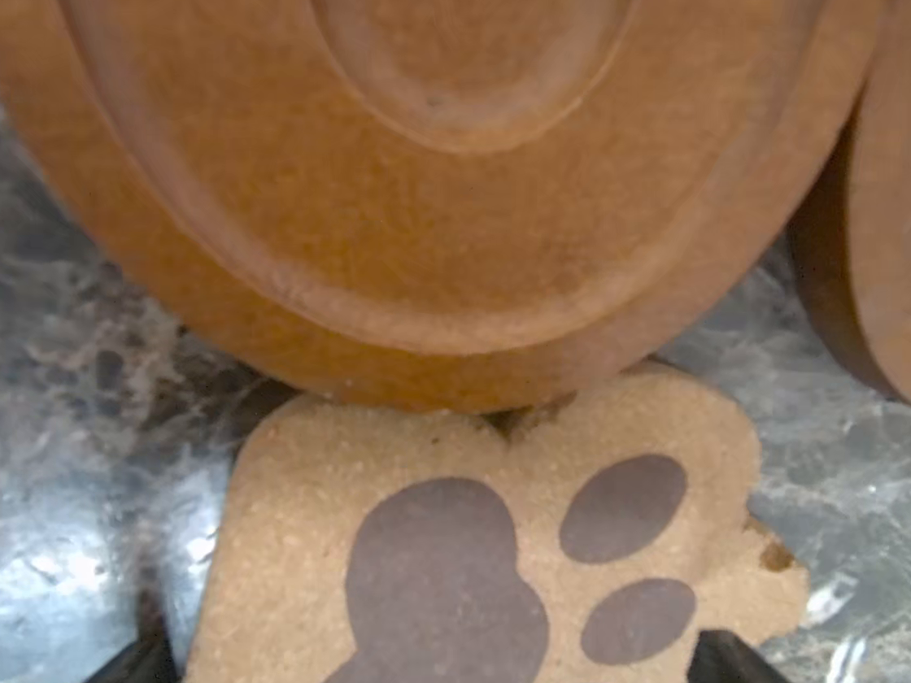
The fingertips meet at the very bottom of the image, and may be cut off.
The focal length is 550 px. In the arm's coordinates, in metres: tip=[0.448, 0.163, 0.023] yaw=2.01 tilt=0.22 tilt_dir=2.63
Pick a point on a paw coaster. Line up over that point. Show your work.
Paw coaster: at (468, 585)
Going straight down, the gripper lands at: (423, 652)
Gap right in the picture ≈ 0.007 m
Gap up in the picture ≈ 0.012 m
Picture right, in the arm's axes = (cos(yaw), sin(yaw)) = (cos(2.01), sin(2.01)) = (-0.425, 0.905)
Picture up, in the arm's axes = (-sin(yaw), cos(yaw)) = (-0.905, -0.425)
Move = gap right · picture right + gap up · picture up = 0.007 · (-0.425, 0.905) + 0.012 · (-0.905, -0.425) = (-0.014, 0.001) m
New position = tip + move = (0.448, 0.163) + (-0.014, 0.001) = (0.434, 0.164) m
Length of the move = √((-0.014)² + 0.001²) = 0.014 m
Already lined up (within 0.02 m)? 0.014 < 0.02, so yes
